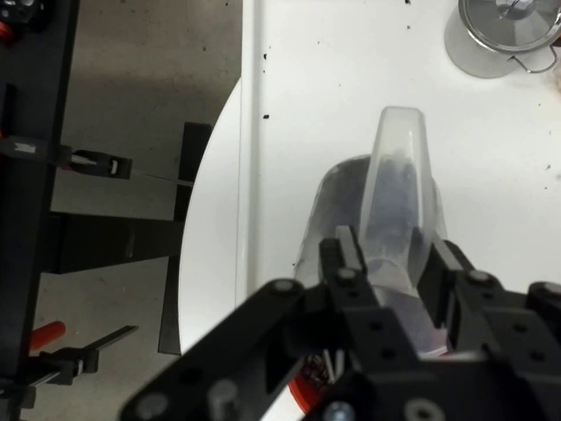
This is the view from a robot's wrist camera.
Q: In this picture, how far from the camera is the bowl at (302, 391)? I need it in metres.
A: 0.408 metres
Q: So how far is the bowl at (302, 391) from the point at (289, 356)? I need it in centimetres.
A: 31.9 centimetres
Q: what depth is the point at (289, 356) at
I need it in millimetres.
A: 119 millimetres
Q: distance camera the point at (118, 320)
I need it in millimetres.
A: 1253 millimetres
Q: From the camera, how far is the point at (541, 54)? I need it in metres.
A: 0.433 metres
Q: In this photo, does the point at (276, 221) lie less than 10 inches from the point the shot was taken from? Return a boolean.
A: false
